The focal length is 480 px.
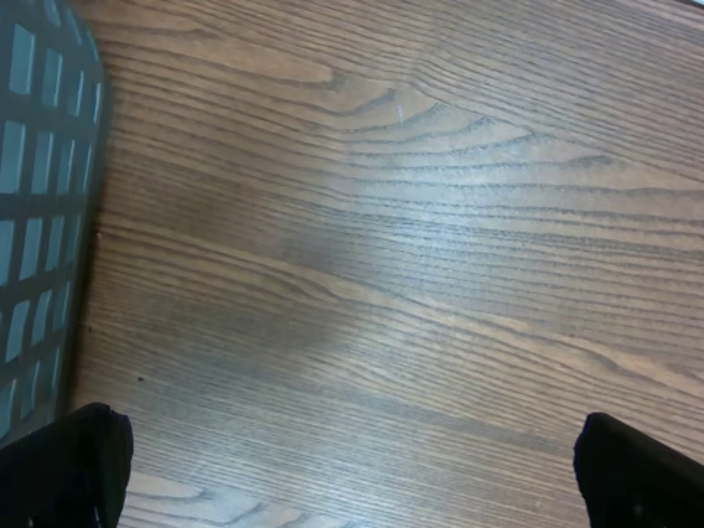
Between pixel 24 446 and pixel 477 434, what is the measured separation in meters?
0.299

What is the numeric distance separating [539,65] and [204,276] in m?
0.249

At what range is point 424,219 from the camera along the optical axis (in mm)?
305

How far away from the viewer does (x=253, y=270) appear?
0.302 m

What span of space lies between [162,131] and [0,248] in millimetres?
134

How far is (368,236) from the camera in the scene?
30.4 cm

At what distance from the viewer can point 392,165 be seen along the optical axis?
30.0 centimetres

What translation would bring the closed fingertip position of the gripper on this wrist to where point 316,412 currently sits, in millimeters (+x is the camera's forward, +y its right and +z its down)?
(220, -22, 65)

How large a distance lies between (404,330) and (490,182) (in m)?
0.110

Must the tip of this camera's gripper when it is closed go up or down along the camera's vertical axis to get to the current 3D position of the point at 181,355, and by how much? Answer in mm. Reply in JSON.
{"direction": "down", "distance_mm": 25}

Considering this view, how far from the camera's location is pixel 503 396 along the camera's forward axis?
0.321 m

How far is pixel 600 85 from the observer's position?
0.990ft

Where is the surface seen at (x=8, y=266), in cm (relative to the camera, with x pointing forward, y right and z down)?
(18.8, -13.8, 0.1)

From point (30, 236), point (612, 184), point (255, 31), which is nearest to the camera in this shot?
point (30, 236)

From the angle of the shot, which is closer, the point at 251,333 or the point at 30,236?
the point at 30,236

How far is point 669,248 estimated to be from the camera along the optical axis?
1.036 ft

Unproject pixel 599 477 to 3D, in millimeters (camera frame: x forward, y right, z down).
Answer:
(88, 46, 40)

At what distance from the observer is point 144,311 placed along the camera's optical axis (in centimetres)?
30.1

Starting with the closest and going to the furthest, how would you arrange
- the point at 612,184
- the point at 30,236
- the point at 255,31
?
the point at 30,236 → the point at 255,31 → the point at 612,184

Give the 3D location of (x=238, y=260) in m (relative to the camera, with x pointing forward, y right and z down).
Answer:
(0.301, -0.072, -0.002)

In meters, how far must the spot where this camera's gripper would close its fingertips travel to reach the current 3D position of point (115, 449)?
0.047

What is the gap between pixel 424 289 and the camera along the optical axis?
0.310m

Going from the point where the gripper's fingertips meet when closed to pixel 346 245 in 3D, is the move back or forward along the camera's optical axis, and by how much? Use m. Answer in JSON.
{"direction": "forward", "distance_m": 0.209}

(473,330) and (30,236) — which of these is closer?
(30,236)

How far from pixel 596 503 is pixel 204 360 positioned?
0.260 meters

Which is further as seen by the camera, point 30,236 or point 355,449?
point 355,449

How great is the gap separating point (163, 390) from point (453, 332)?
19.3cm
